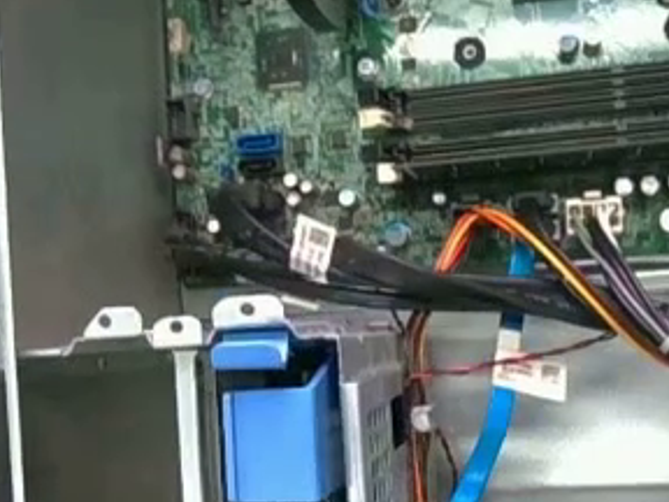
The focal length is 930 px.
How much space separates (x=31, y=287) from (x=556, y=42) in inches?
8.08

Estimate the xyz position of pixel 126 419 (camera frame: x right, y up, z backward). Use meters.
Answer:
(-0.073, -0.059, -0.321)

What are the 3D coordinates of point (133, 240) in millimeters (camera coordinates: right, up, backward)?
(-71, 3, -330)

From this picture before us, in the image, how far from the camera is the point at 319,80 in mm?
362

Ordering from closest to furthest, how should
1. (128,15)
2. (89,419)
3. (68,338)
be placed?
(68,338) < (89,419) < (128,15)

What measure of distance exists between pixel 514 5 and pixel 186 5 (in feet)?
0.42

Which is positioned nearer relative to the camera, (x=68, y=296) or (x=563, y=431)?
(x=68, y=296)

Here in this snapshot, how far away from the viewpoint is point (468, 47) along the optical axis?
13.71 inches

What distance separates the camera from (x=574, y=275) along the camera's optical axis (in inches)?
11.10

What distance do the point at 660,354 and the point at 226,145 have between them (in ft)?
0.61

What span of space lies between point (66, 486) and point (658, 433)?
213 millimetres

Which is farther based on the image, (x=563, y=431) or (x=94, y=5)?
(x=563, y=431)

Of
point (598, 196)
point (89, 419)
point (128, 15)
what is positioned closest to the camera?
point (89, 419)

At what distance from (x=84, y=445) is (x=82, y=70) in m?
0.12

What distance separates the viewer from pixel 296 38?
364 millimetres

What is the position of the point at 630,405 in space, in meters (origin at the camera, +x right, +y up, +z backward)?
(0.112, -0.058, -0.342)

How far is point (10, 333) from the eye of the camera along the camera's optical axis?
21.8 centimetres

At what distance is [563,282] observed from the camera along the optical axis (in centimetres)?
28.5

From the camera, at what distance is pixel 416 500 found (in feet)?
0.92

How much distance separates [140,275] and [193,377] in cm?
12.1

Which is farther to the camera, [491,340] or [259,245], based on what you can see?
[491,340]

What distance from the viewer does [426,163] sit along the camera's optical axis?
0.32m

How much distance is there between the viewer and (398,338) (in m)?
0.29
